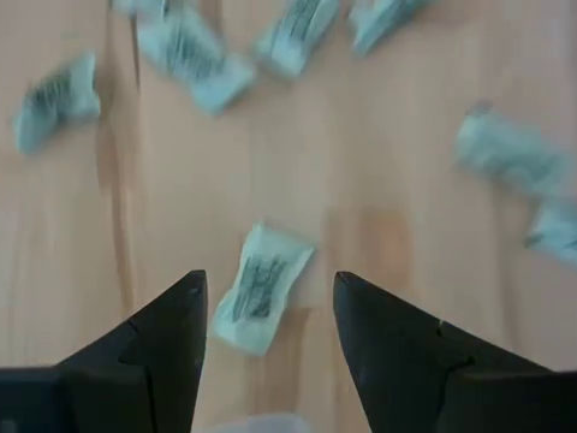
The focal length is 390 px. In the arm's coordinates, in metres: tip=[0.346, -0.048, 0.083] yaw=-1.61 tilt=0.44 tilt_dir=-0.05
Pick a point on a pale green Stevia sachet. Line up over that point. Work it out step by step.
Pale green Stevia sachet: at (277, 254)
Where the gripper would land: (256, 274)
Gap right in the image ≈ 0.010 m
Gap up in the image ≈ 0.009 m
Image right, in the arm's axes = (cos(yaw), sin(yaw)) = (cos(-1.61), sin(-1.61)) = (-0.039, -0.999)
Image up, in the arm's axes = (-sin(yaw), cos(yaw)) = (0.999, -0.039)
Move = gap right × image right + gap up × image up = 0.010 × (-0.039, -0.999) + 0.009 × (0.999, -0.039) = (0.009, -0.010) m
Goal = tip + move = (0.346, -0.048) + (0.009, -0.010) = (0.355, -0.058) m
Length of the move = √(0.009² + (-0.010)²) = 0.013 m
Lined up to begin with (within 0.02 m)? 0.013 < 0.02, so yes
